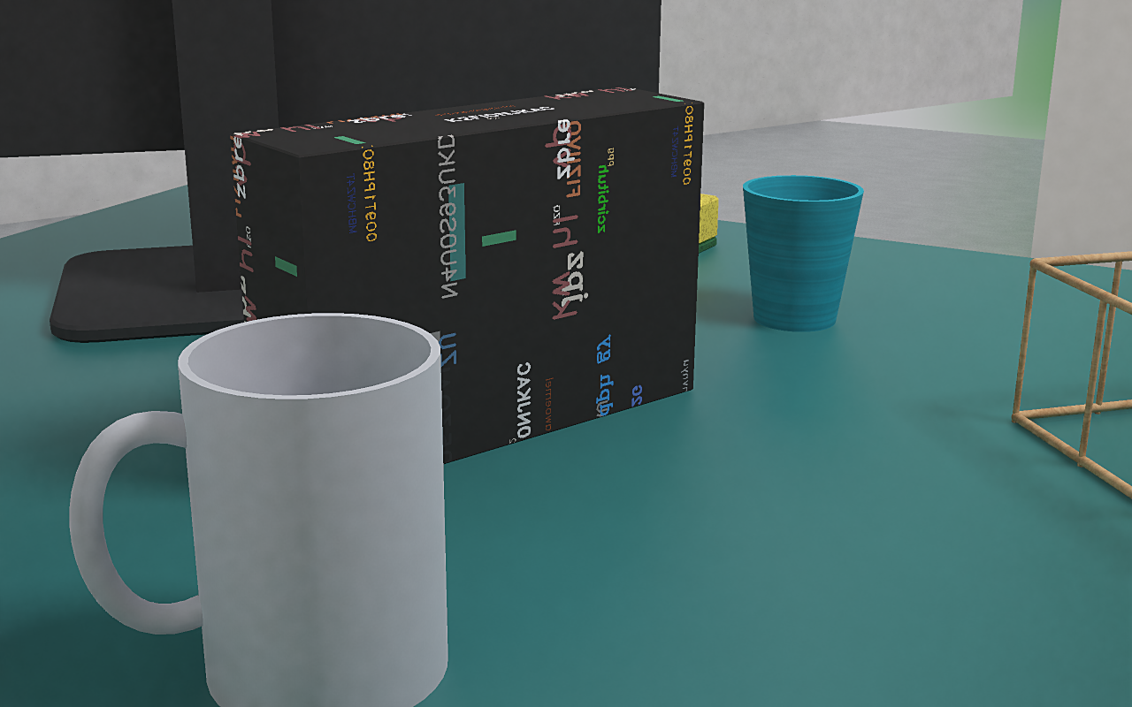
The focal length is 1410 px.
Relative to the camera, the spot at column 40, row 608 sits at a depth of 51.4 cm.
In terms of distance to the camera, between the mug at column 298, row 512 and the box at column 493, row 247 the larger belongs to the box.
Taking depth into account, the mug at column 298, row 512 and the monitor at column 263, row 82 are 46.6 cm apart.
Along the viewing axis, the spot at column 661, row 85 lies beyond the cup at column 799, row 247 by 399.3 cm.
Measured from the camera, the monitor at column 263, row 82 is 82.3 cm away.
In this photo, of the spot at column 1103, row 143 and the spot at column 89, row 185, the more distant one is the spot at column 89, row 185.
